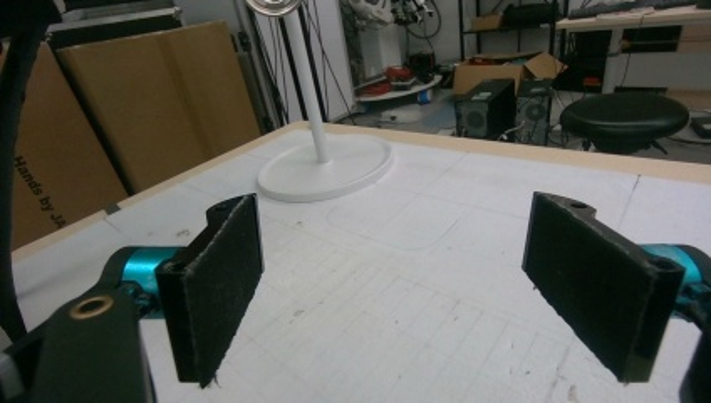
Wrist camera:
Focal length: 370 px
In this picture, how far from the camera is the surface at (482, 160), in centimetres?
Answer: 48.8
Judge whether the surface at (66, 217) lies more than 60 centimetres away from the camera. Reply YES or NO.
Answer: YES
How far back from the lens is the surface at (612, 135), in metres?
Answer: 1.001
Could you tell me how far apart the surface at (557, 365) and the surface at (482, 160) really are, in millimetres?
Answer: 310
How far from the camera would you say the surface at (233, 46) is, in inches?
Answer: 81.2
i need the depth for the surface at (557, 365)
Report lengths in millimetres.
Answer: 224
